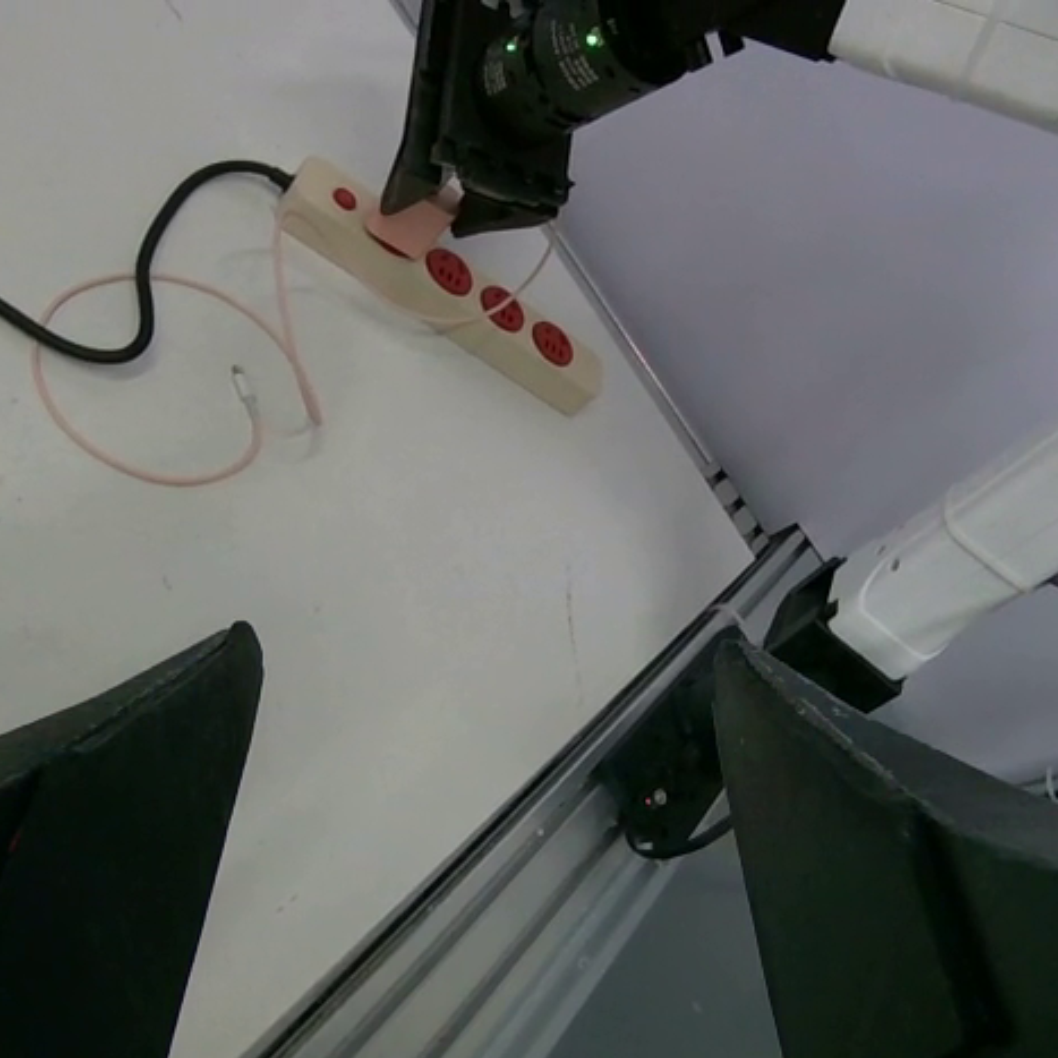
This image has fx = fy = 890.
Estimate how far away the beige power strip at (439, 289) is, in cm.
58.6
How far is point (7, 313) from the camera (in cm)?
39.9
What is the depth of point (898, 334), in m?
0.699
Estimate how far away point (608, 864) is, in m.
0.490
